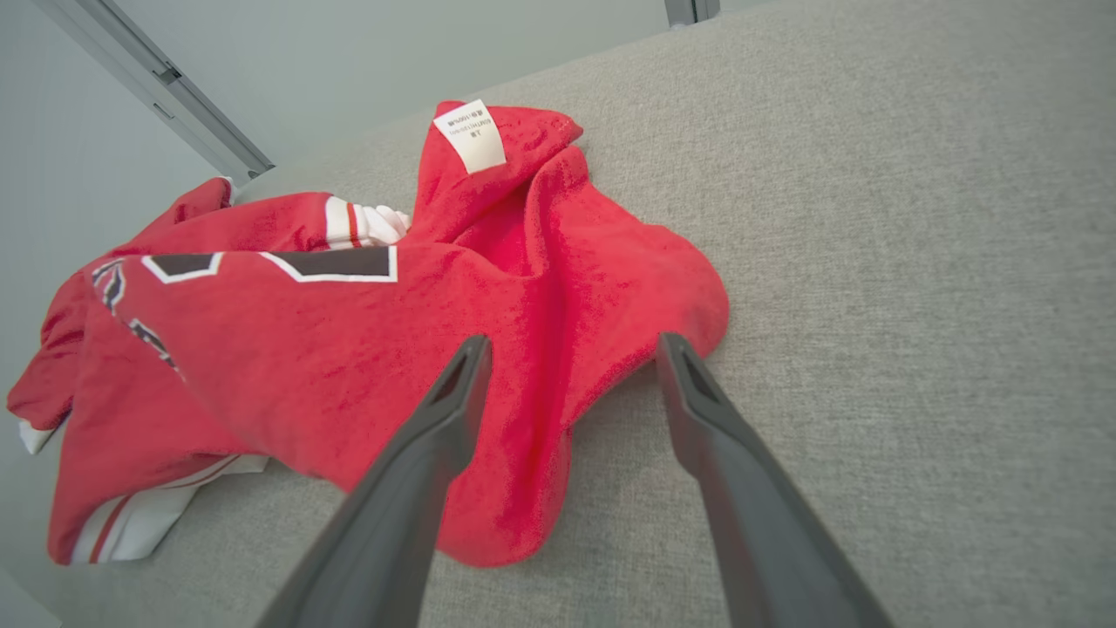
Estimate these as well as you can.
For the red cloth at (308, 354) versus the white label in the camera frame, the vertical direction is down.
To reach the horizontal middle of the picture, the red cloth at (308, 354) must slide right.
